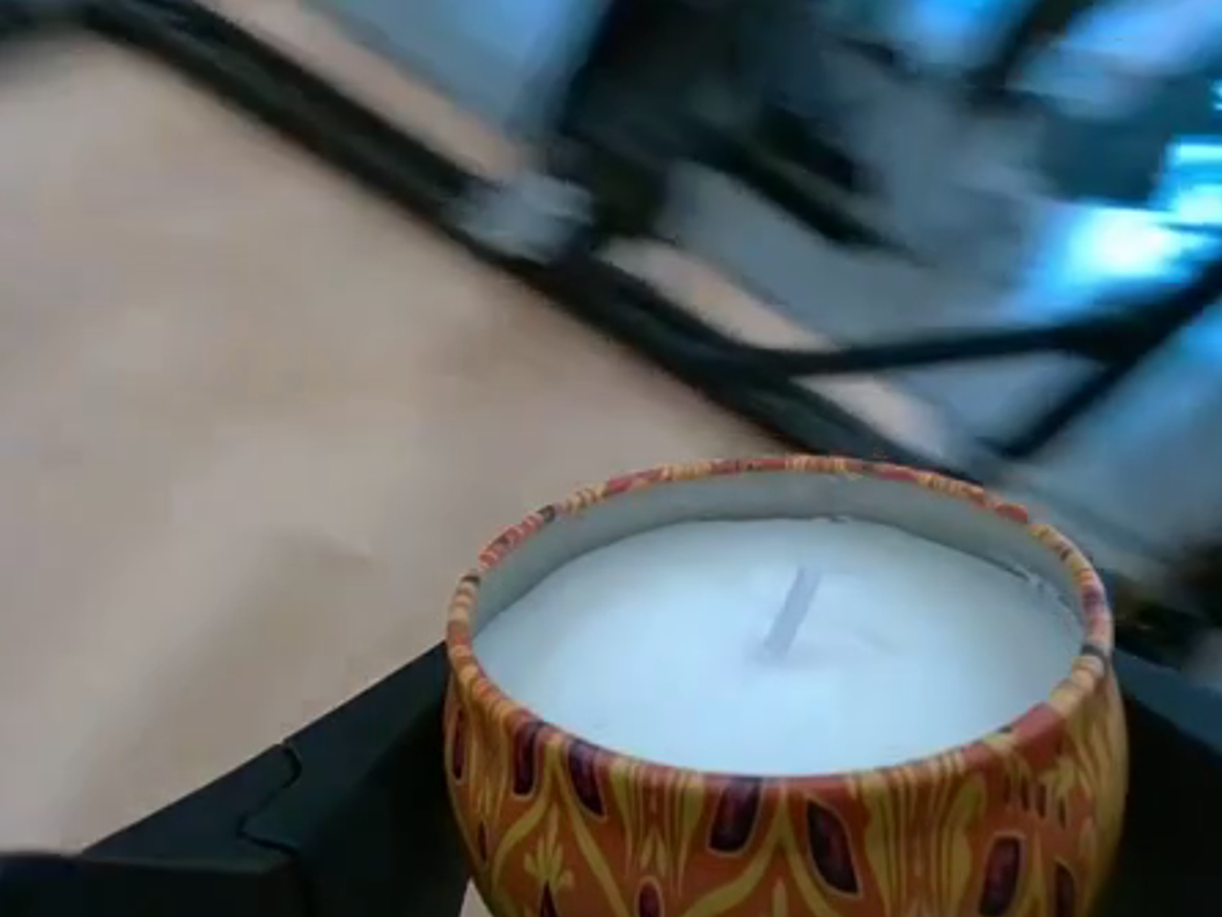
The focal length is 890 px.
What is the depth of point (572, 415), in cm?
61.8
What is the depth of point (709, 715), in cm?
7.8
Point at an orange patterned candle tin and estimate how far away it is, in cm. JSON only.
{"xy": [718, 808], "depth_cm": 5.8}
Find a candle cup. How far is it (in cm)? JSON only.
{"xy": [907, 871], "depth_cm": 5.9}
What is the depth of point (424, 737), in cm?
8.0
